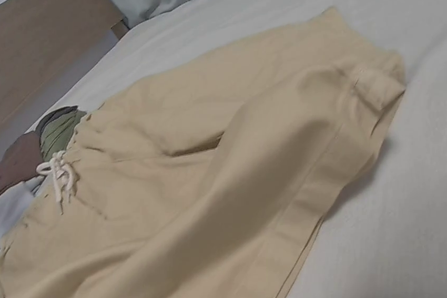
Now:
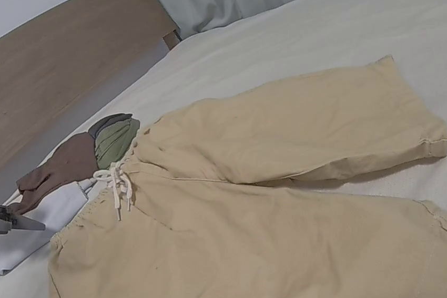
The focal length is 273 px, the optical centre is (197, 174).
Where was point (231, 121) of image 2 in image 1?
[170, 92]
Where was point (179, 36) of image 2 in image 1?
[127, 25]
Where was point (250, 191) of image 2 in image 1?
[188, 161]
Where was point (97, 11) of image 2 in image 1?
[39, 7]
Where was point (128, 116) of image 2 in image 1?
[73, 109]
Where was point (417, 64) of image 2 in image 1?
[363, 11]
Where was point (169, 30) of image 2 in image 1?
[116, 20]
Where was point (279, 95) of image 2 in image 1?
[219, 60]
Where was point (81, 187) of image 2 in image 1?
[28, 187]
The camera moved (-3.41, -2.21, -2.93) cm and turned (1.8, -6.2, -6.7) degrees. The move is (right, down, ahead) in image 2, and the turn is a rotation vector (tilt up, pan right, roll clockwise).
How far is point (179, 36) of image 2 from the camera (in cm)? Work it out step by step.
In image 1: (127, 25)
Lens distortion: too large to triangulate
Depth ≈ 142.4 cm
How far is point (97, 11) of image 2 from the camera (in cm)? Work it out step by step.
In image 1: (39, 7)
Lens distortion: too large to triangulate
Depth ≈ 111.8 cm
